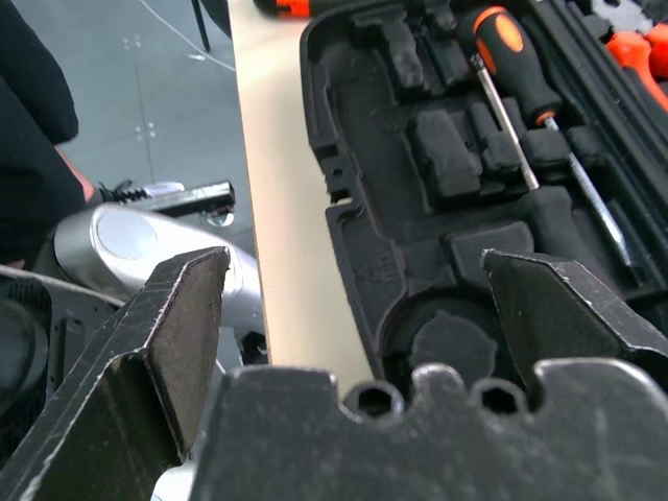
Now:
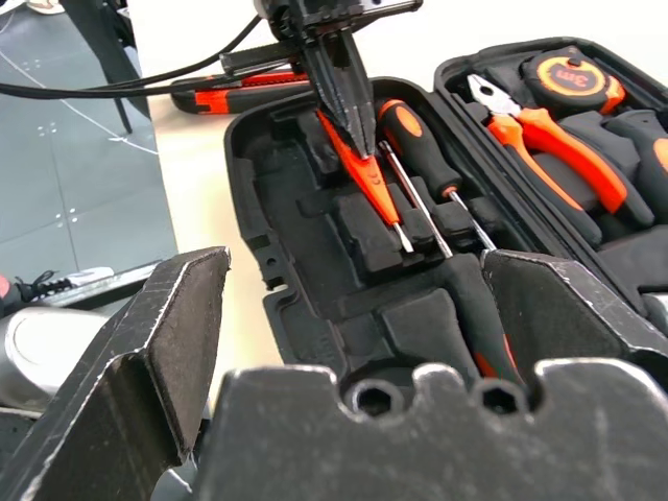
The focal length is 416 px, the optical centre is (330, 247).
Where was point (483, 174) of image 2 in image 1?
[591, 100]
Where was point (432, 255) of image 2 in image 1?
[514, 186]
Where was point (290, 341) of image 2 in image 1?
[349, 256]
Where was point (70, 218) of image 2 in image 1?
[149, 132]
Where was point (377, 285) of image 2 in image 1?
[448, 211]
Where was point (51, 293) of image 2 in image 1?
[129, 201]
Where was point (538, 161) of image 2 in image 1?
[664, 88]
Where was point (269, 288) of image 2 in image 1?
[333, 200]
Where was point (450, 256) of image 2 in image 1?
[535, 188]
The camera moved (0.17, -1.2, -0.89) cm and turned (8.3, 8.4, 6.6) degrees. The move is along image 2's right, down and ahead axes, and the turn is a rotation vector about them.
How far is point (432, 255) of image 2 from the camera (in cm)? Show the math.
Same point in image 1: (514, 186)
Lens distortion: small
With the camera's turn undone = (514, 186) rotated by (-8.3, -8.4, -6.6) degrees = (439, 232)
Shift in y = 232 - 255 = -23 px
Pixels from centre = 232 - 247 = -15 px
Depth = (focal length · move down - pixels from centre · move ahead) / shift = (416 · (-1.2) - (-15) · (-0.89)) / (-23) = (-499.2 - 13.35) / (-23) = -512.55 / (-23) = 22.3 cm
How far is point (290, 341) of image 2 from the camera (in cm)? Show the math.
Same point in image 1: (349, 256)
Lens distortion: small
With the camera's turn undone = (349, 256) rotated by (-8.3, -8.4, -6.6) degrees = (292, 318)
Shift in y = 318 - 341 = -23 px
Pixels from centre = 318 - 247 = 71 px
Depth = (focal length · move down - pixels from centre · move ahead) / shift = (416 · (-1.2) - 71 · (-0.89)) / (-23) = (-499.2 - (-63.19)) / (-23) = -436.01 / (-23) = 19.0 cm
